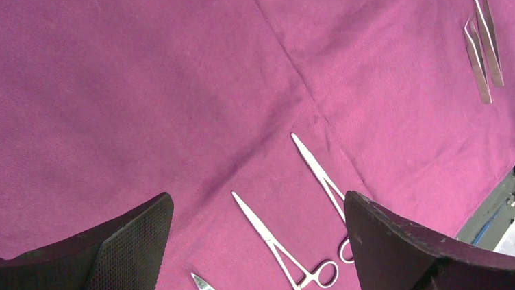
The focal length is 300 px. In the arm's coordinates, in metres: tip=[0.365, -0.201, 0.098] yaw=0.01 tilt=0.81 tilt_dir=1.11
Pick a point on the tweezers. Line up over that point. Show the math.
Tweezers: pixel (474, 46)
Spot straight below the gripper: (212, 170)
Offset right in the picture ~ 0.302 m
Offset up in the picture ~ 0.115 m
Picture right, in the arm's axes = (cos(yaw), sin(yaw)) = (cos(0.01), sin(0.01)) = (1.000, 0.010)
Picture up, in the arm's axes = (-sin(yaw), cos(yaw)) = (-0.010, 1.000)
Move = offset right * picture right + offset up * picture up = 0.302 * (1.000, 0.010) + 0.115 * (-0.010, 1.000) = (0.301, 0.118) m
Goal = tip + move = (0.365, -0.201) + (0.301, 0.118) = (0.666, -0.083) m
Length of the move = sqrt(0.301**2 + 0.118**2) = 0.323 m
Lined up before the move (within 0.02 m)? 0.323 >= 0.02, so no
